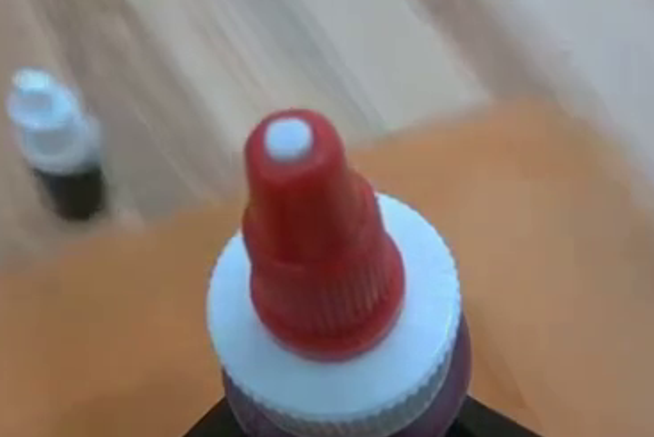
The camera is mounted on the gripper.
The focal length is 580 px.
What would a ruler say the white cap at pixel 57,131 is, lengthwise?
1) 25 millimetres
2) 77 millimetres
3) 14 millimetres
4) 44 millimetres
1
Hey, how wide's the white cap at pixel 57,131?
16 millimetres
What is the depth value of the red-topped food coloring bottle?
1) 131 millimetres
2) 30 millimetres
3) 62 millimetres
3
